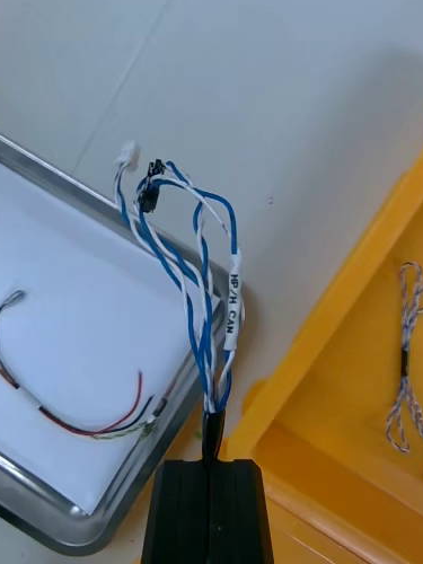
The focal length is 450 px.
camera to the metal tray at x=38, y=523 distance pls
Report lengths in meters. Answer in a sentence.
From the viewpoint of this photo, the metal tray at x=38, y=523 is 0.353 m away.
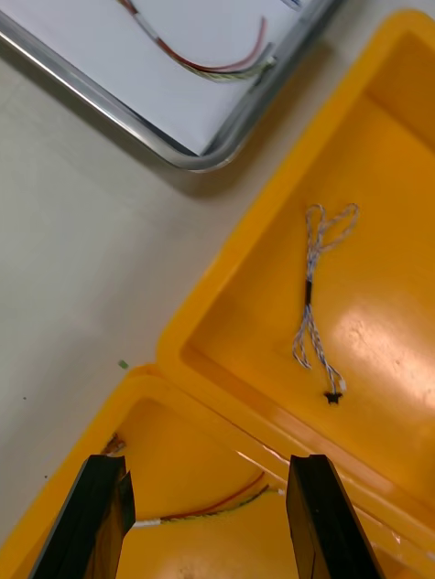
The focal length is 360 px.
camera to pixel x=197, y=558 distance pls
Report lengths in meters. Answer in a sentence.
From the viewpoint of this photo, pixel x=197, y=558 is 0.308 m away.
